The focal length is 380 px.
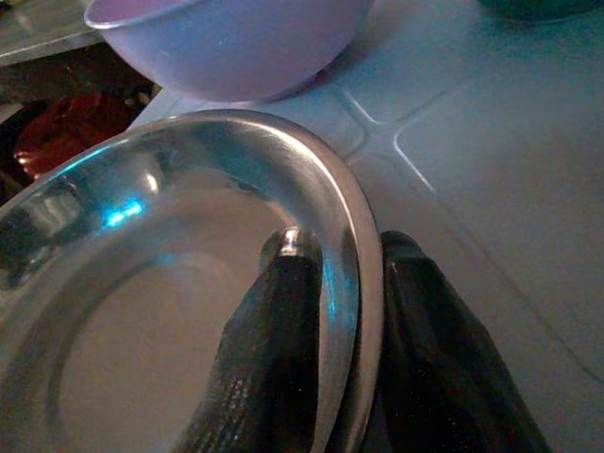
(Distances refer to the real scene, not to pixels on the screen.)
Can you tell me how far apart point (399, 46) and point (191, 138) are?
0.348ft

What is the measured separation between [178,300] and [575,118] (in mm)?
146

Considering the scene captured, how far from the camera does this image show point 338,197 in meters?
0.102

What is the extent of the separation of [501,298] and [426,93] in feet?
0.299

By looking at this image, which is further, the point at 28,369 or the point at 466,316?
the point at 28,369

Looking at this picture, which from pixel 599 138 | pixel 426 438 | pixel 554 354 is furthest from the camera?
pixel 599 138

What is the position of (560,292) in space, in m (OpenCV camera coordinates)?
(0.062, 0.017, 0.091)

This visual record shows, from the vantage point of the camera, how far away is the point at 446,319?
0.065 meters

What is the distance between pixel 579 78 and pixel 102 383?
19.3 centimetres

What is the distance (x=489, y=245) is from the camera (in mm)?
104

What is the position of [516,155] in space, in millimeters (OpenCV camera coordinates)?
(67, -21, 119)

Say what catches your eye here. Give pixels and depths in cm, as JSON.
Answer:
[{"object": "plate", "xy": [142, 311], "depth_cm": 14.3}]

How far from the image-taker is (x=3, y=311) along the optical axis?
0.155 meters

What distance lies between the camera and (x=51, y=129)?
1.010m

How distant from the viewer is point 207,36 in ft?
0.432

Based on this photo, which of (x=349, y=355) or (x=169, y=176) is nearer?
(x=349, y=355)

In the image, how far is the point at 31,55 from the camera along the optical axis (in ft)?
1.659

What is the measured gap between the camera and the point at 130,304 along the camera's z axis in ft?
0.488
